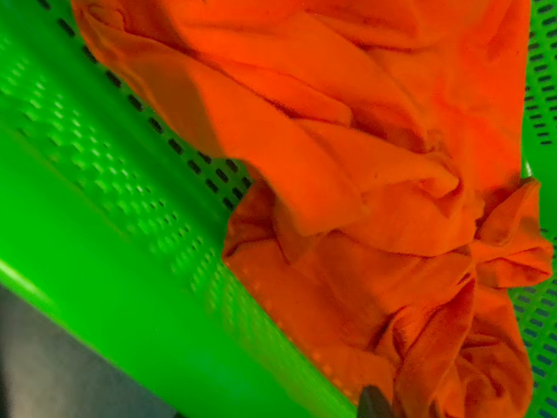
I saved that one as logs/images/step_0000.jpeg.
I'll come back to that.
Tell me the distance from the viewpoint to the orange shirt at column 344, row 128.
5.1in

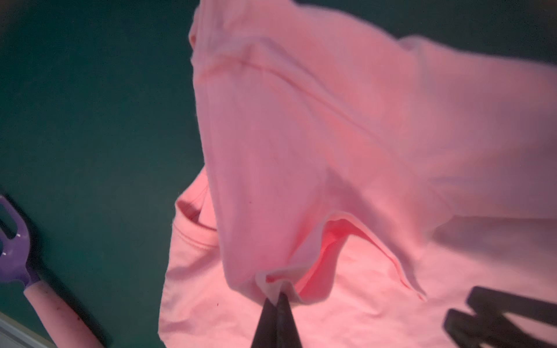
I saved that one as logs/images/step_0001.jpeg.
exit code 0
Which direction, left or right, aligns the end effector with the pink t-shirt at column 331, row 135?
right

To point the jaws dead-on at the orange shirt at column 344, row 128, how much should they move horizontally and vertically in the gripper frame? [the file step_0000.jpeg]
1.1in right; 2.1in up

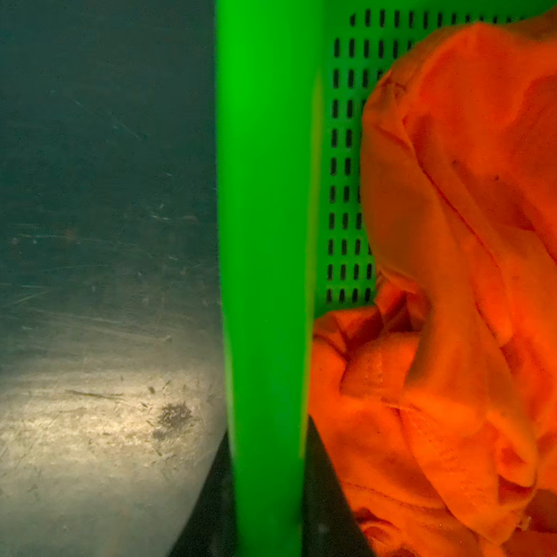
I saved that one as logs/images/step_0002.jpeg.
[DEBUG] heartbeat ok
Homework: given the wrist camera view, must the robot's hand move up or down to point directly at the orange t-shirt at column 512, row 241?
up

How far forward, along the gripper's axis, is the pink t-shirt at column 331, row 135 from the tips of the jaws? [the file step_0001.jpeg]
3.5in

